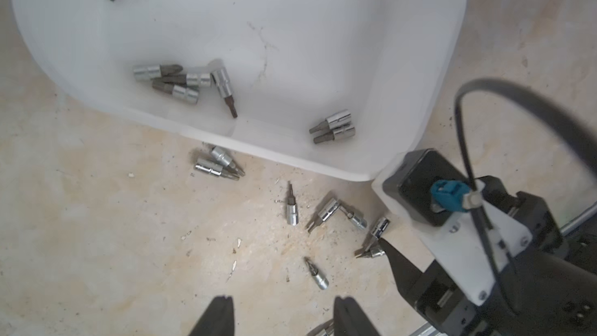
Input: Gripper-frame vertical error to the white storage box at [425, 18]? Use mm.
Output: In the tool frame, the vertical correction needed to align with the white storage box at [425, 18] is 75 mm up.
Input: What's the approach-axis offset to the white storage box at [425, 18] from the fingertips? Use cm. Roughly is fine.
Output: Around 16 cm to go.
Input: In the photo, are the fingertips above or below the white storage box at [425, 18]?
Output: In the photo, the fingertips are below the white storage box at [425, 18].
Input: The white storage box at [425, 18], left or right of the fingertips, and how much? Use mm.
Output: For the white storage box at [425, 18]: 112 mm to the right.
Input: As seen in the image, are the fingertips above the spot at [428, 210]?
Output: No.
